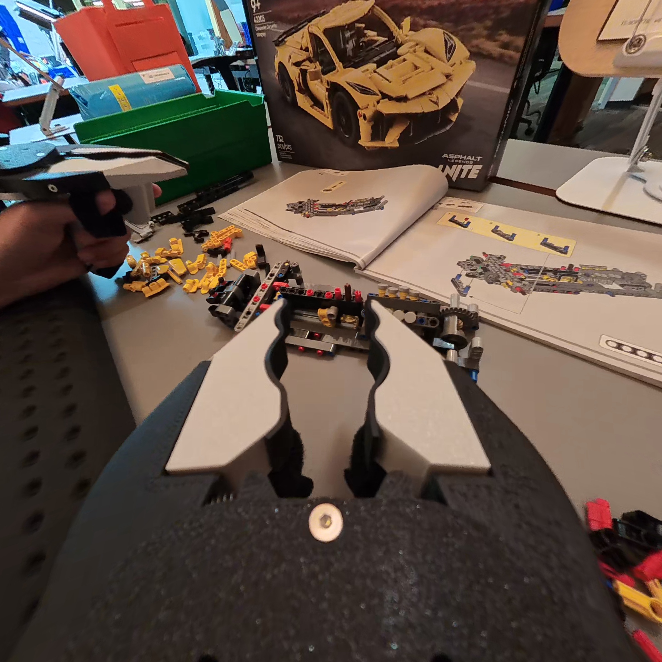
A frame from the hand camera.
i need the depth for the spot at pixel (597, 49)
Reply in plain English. Around 25.7 cm.
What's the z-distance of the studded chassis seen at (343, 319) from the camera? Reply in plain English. Estimated at 23.2 cm.
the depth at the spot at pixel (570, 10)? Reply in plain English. Approximately 26.4 cm.
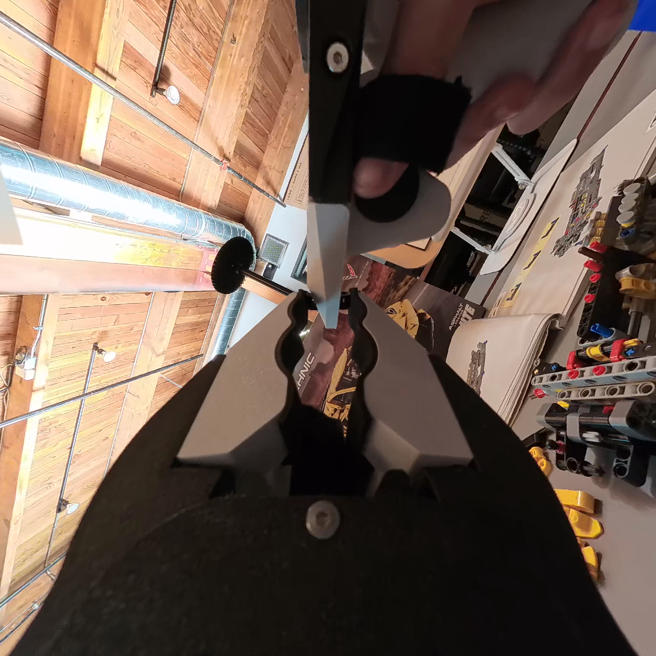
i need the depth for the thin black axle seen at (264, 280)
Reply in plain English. Around 182.5 cm.
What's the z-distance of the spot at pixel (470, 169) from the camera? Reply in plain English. Estimated at 45.1 cm.
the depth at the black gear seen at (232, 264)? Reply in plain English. Approximately 183.9 cm.
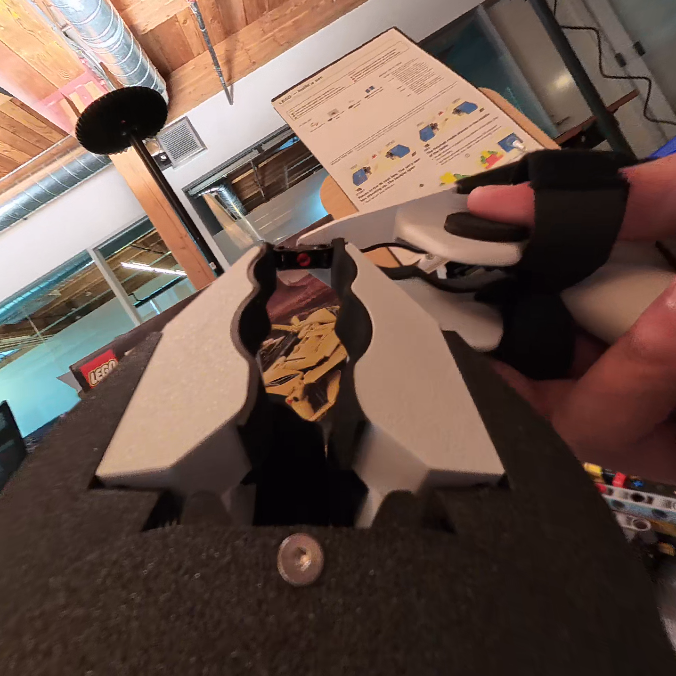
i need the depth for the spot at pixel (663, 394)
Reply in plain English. Around 9.6 cm.
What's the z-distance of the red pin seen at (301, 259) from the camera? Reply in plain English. Estimated at 14.0 cm.
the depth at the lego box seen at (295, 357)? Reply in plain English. Approximately 49.7 cm.
